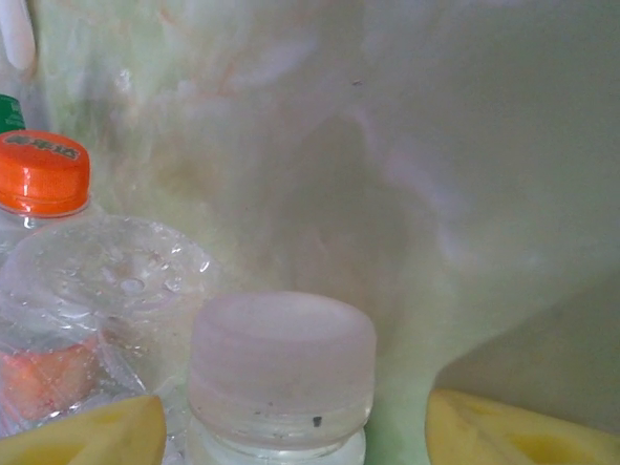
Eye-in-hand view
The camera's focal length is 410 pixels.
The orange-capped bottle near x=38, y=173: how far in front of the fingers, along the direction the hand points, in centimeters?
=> About 5.8 cm.
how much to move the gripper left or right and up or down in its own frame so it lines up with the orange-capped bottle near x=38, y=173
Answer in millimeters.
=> Move the gripper 81 mm left and 41 mm up.
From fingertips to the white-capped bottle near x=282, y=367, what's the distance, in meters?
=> Something like 0.024 m.
